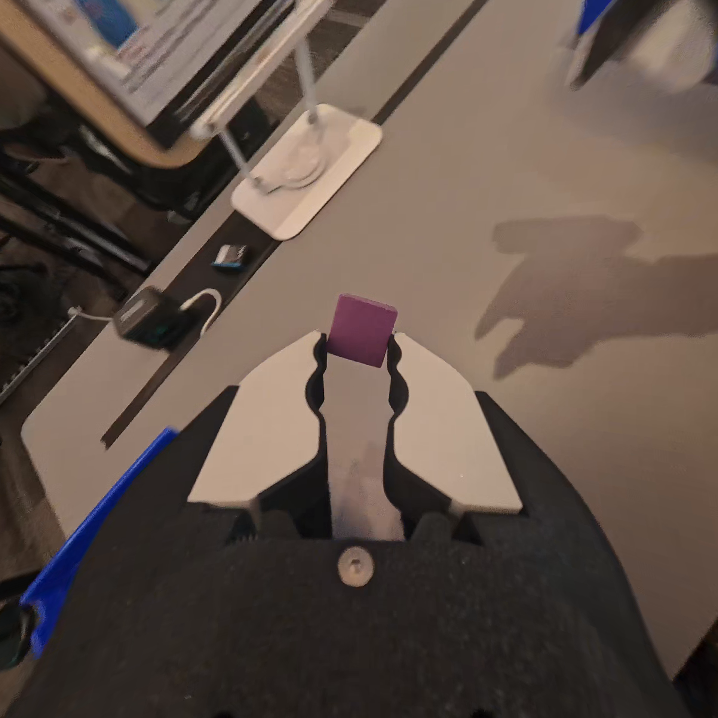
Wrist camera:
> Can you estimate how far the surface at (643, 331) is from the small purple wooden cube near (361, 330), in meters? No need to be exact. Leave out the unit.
0.32
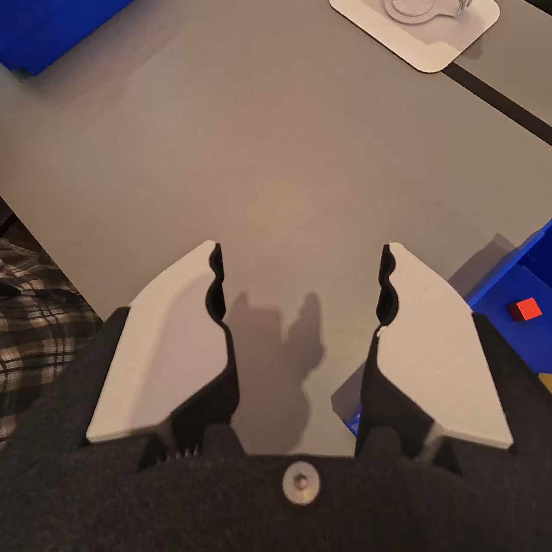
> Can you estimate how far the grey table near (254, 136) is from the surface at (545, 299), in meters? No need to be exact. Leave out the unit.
0.43
